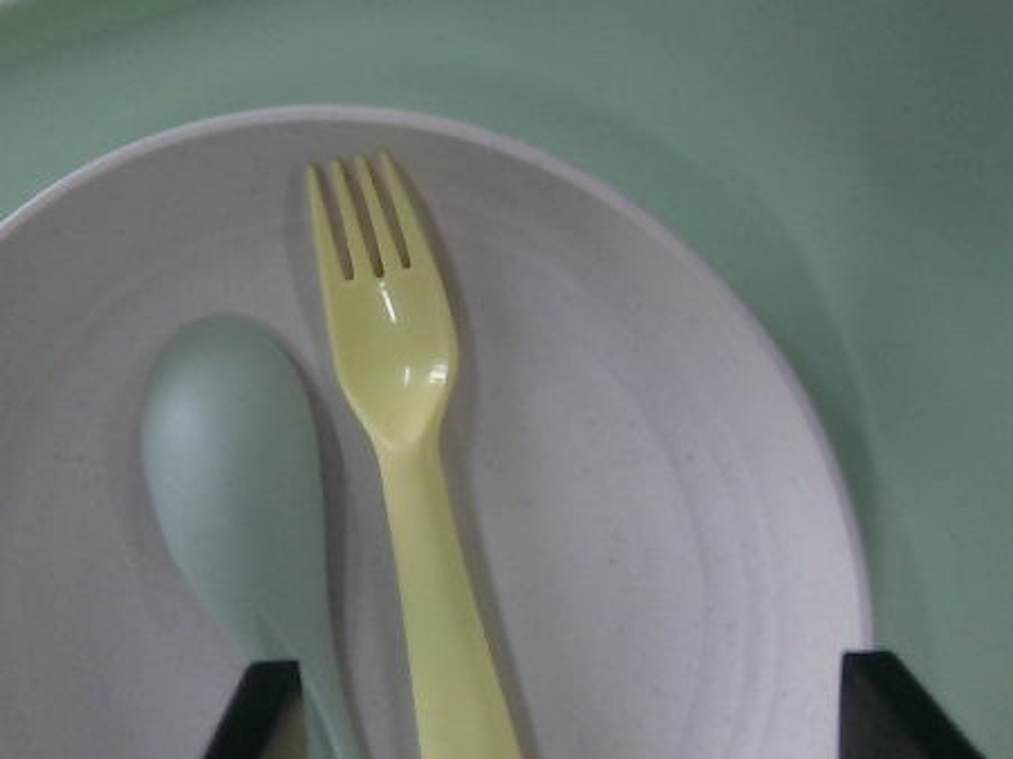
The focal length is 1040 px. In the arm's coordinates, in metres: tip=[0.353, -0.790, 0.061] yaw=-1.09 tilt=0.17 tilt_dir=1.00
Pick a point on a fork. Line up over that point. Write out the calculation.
Fork: pixel (386, 303)
Where the gripper would land: (571, 614)
Gap right in the image ≈ -0.035 m
Gap up in the image ≈ 0.063 m
Image right, in the arm's axes = (cos(yaw), sin(yaw)) = (cos(-1.09), sin(-1.09)) = (0.462, -0.887)
Image up, in the arm's axes = (-sin(yaw), cos(yaw)) = (0.887, 0.462)
Move = gap right × image right + gap up × image up = -0.035 × (0.462, -0.887) + 0.063 × (0.887, 0.462) = (0.040, 0.060) m
Target = tip + move = (0.353, -0.790) + (0.040, 0.060) = (0.393, -0.730) m
Distance to move = √(0.040² + 0.060²) = 0.072 m
Lined up already (within 0.02 m)? 0.072 ≥ 0.02, so no
